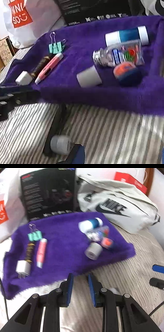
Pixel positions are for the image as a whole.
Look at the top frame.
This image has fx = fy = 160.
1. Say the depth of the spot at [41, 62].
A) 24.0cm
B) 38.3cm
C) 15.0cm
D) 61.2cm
B
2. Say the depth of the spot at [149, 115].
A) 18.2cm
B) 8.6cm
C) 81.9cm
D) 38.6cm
A
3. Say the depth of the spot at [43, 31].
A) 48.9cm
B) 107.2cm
A
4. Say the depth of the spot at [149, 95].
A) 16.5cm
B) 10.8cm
A
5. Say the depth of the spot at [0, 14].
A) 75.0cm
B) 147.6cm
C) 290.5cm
A
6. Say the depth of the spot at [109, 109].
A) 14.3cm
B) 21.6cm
B
